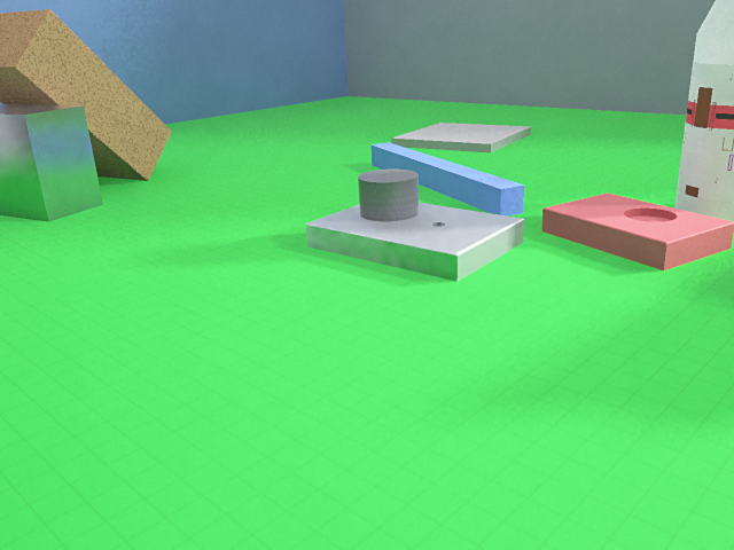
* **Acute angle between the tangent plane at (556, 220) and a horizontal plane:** 90°
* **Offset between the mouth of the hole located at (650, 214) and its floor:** 0.4 centimetres
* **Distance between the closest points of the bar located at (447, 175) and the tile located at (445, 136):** 6.7 centimetres
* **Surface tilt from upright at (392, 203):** 0°
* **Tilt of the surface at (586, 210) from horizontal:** 0°
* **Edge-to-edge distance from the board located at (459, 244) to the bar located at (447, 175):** 3.5 centimetres
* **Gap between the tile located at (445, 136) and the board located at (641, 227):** 20.0 centimetres
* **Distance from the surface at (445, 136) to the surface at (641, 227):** 31.5 centimetres
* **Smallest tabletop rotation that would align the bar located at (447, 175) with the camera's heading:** 23°
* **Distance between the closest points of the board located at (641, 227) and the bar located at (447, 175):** 3.2 centimetres
